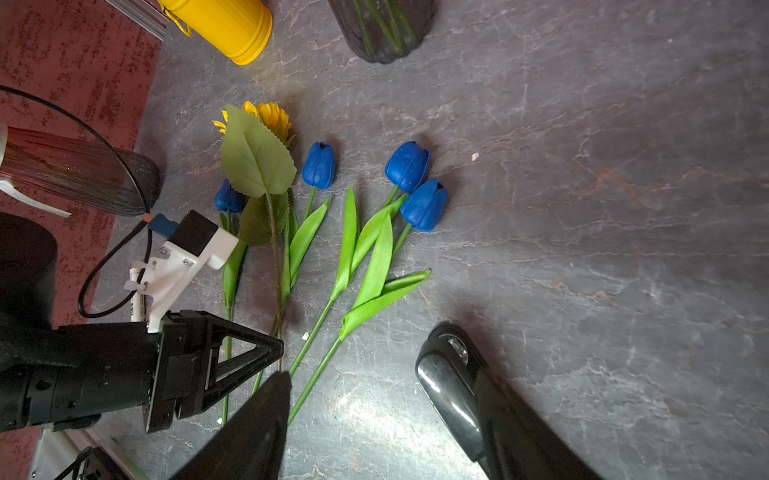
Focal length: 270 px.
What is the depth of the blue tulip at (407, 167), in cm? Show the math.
True span ≈ 3.8 cm
Opposite edges: (396, 185), (421, 147)
Span in the image = √((421 − 396)² + (185 − 147)²) = 45 px
Distance = focal length × true span ÷ span in the image = 270 × 3.8 ÷ 45 = 22.8 cm
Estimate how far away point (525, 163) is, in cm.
22.6
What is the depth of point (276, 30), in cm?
40.0
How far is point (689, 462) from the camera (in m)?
0.16
